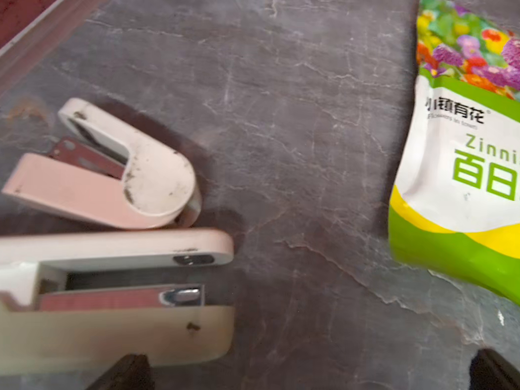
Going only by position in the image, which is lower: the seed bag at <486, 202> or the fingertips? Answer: the fingertips
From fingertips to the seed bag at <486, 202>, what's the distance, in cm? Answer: 12.9 cm
